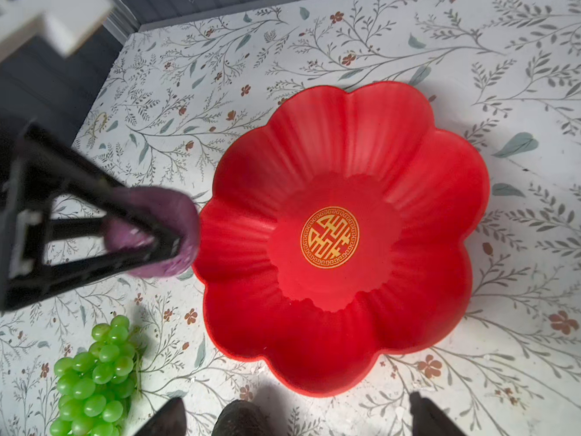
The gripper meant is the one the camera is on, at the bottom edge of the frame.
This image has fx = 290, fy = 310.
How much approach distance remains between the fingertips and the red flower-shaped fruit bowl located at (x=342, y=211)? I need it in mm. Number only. 208
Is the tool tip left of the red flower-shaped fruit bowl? yes
